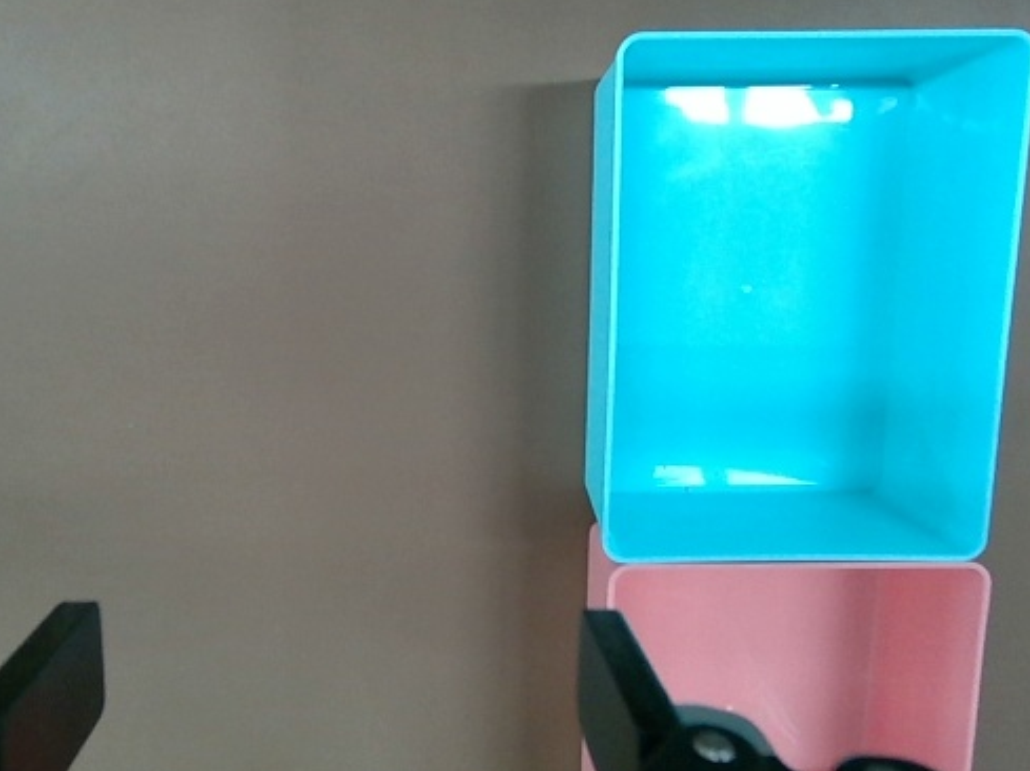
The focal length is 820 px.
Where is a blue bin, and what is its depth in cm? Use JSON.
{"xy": [809, 190], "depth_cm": 57.5}
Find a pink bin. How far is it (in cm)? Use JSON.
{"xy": [847, 662], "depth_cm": 62.2}
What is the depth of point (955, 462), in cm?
52.6
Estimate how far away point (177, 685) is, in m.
0.633
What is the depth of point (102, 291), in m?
0.590
